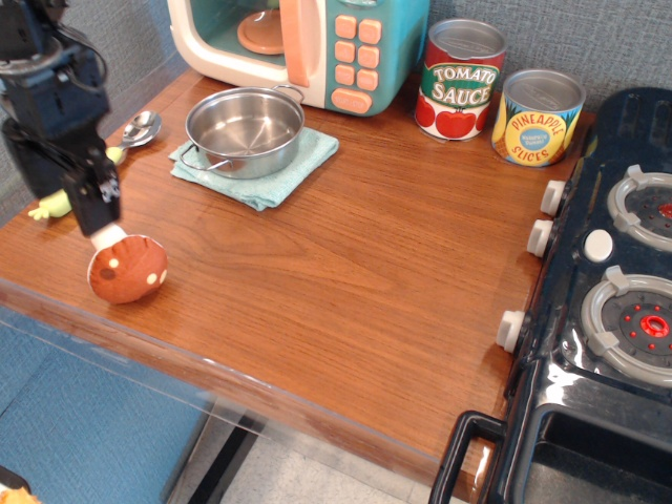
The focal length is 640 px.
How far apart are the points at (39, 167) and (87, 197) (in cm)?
6.8
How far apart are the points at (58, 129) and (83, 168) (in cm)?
2.8
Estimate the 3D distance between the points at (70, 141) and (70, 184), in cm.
2.4
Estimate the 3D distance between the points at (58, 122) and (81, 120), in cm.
1.4
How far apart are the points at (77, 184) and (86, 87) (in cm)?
5.6
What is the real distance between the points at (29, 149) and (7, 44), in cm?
8.9
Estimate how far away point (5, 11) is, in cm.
31.2
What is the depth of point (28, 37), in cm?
32.2
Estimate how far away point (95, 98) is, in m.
0.371
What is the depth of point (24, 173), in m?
0.406
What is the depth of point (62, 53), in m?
0.342
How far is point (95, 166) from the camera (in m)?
0.352
